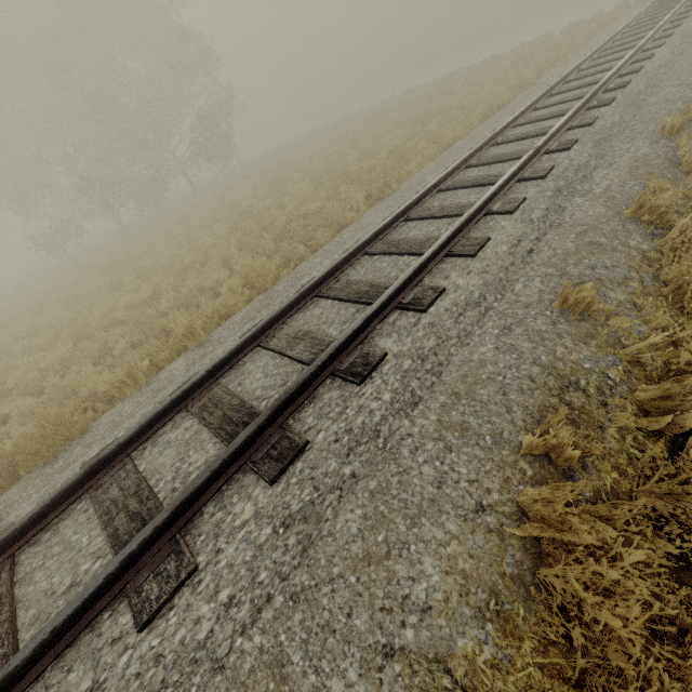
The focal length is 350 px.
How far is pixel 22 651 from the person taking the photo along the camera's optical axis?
2.33 m

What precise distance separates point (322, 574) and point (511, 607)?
3.90 feet

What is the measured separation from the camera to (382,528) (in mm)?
2467

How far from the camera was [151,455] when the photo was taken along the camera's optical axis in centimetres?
384

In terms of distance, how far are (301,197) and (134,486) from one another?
36.4 feet

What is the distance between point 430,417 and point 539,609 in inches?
55.7

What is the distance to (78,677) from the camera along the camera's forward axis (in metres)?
2.29

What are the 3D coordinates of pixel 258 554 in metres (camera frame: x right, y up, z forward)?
(-0.64, -1.53, 2.54)

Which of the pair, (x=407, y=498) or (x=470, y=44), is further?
(x=470, y=44)

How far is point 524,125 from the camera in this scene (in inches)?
332

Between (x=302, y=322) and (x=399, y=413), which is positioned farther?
(x=302, y=322)

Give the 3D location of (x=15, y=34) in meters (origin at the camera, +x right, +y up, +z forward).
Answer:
(-18.99, 17.93, 19.89)

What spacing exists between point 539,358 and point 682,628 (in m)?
1.90

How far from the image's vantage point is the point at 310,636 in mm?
2125

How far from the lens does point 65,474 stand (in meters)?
4.21

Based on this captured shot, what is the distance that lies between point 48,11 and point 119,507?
3424 centimetres

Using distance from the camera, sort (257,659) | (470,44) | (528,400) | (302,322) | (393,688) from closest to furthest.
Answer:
(393,688)
(257,659)
(528,400)
(302,322)
(470,44)

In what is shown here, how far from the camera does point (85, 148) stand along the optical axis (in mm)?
24859

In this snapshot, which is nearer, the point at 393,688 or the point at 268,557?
the point at 393,688

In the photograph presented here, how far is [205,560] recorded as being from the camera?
2609 millimetres

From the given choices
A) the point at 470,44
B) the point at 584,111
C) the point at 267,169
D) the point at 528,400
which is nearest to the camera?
the point at 528,400
